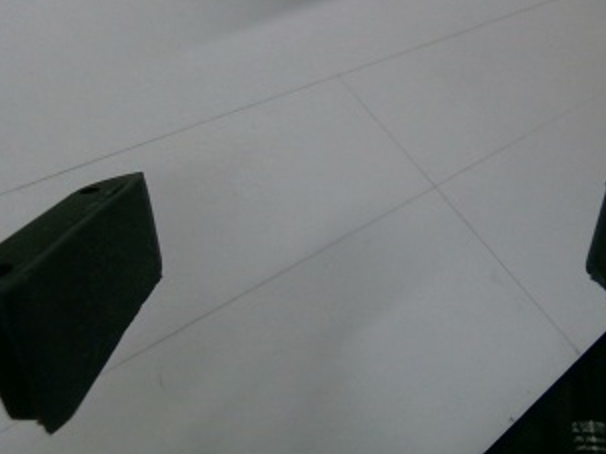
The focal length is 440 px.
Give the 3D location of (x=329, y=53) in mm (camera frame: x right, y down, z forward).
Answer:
(17, -109, 272)

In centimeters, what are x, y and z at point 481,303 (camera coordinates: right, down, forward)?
(8.5, 3.6, 19.9)

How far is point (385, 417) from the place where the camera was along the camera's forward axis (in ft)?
0.557

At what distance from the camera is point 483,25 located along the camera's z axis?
309 millimetres

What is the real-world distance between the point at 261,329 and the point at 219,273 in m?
0.031

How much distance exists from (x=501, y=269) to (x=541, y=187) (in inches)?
2.60

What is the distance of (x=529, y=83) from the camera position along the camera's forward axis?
0.931 feet

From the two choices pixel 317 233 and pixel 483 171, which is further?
pixel 483 171

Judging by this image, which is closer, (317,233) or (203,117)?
(317,233)

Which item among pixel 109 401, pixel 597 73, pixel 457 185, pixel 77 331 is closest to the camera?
pixel 77 331

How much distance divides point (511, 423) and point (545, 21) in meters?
0.305

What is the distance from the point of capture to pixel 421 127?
251 millimetres

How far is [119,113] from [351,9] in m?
0.170

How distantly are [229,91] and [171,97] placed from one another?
0.101 ft

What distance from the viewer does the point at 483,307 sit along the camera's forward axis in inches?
7.80

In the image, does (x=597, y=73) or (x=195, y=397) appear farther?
(x=597, y=73)

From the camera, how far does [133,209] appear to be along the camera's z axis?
0.082 meters

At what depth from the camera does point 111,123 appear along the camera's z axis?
0.742ft

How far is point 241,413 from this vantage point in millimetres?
166

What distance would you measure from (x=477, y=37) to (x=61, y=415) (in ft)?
1.078

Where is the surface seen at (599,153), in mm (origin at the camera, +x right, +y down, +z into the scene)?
(189, -47, 259)

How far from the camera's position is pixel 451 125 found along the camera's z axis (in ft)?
0.836

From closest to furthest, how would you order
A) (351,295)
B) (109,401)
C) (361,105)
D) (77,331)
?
(77,331)
(109,401)
(351,295)
(361,105)
